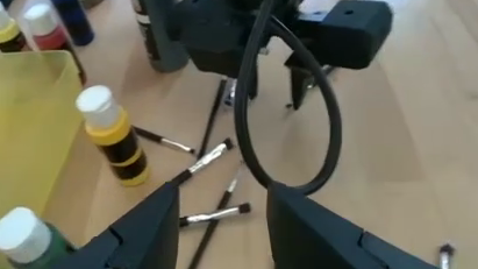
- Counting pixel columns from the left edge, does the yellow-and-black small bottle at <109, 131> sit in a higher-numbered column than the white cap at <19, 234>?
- yes
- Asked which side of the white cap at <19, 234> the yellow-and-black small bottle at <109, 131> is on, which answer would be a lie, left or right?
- left
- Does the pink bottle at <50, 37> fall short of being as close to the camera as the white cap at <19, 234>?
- yes
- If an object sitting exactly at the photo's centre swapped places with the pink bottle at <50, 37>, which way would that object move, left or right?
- left
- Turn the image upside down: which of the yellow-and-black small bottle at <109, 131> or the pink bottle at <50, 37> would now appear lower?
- the pink bottle
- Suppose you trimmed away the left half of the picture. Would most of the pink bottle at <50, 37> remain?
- no
